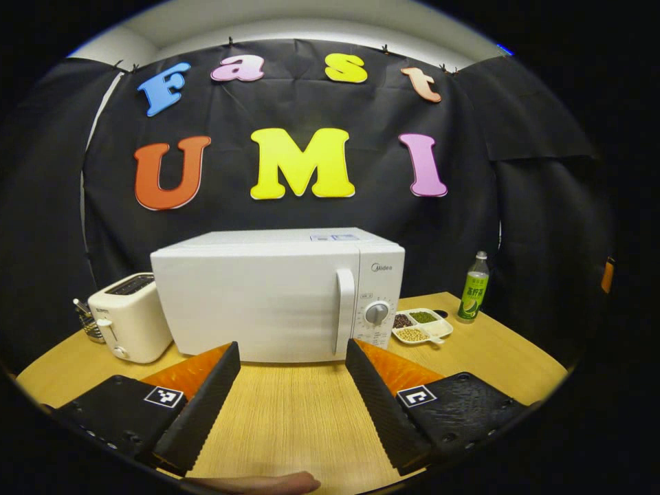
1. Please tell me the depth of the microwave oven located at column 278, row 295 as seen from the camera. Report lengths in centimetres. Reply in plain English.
The microwave oven located at column 278, row 295 has a depth from the camera of 29.6 centimetres.
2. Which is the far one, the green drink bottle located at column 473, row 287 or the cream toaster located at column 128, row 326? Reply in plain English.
Between the green drink bottle located at column 473, row 287 and the cream toaster located at column 128, row 326, the object deeper in the scene is the green drink bottle.
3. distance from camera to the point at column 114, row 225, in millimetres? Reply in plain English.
The point at column 114, row 225 lies at roughly 498 millimetres from the camera.
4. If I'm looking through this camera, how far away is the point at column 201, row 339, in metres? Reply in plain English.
The z-distance from the camera to the point at column 201, row 339 is 0.297 metres.
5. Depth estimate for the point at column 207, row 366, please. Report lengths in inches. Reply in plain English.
The z-distance from the camera to the point at column 207, row 366 is 3.8 inches.
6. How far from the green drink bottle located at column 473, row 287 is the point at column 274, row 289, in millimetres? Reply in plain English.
Measured point to point, the point at column 274, row 289 and the green drink bottle located at column 473, row 287 are 458 millimetres apart.
